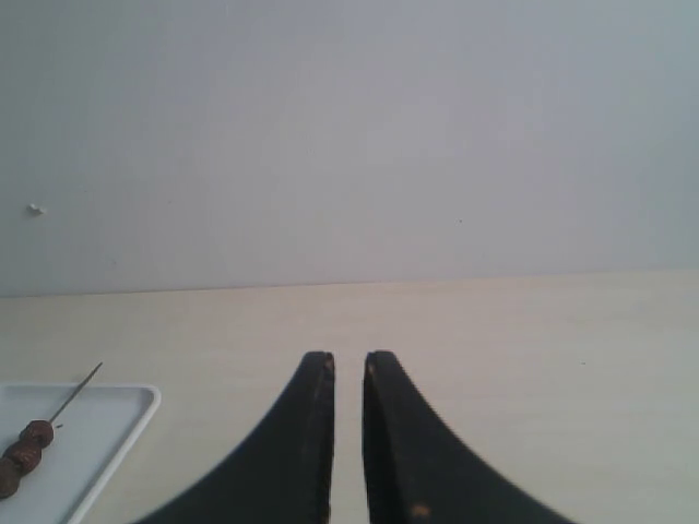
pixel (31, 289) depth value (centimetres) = 76
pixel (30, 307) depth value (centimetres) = 72
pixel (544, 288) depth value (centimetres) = 65
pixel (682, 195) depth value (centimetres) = 63
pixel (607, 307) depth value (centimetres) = 60
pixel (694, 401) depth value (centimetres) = 44
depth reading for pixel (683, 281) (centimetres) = 64
